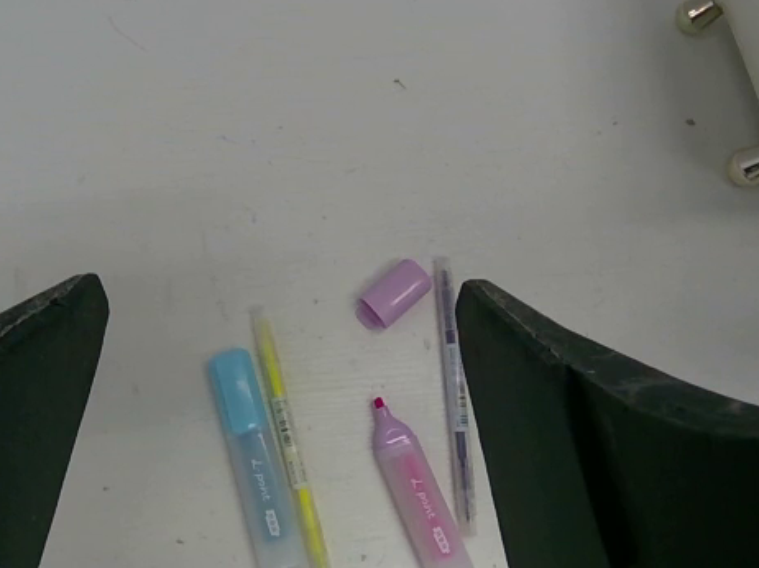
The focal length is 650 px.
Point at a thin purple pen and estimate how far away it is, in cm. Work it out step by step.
Location: (449, 386)
Edge pixels: (443, 257), (468, 532)
Apparent size = sqrt((468 - 443)^2 + (532 - 257)^2) = 276 px
True size: about 15.3 cm
Depth = focal length * true size / apparent size = 650 * 15.3 / 276 = 36.0 cm
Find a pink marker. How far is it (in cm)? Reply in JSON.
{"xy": [421, 493], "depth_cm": 33.4}
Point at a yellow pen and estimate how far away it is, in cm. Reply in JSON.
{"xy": [289, 450], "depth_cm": 34.5}
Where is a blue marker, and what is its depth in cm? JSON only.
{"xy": [250, 462], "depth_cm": 33.6}
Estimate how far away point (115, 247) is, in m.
0.39
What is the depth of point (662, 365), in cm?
38.0
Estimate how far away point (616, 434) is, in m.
0.07
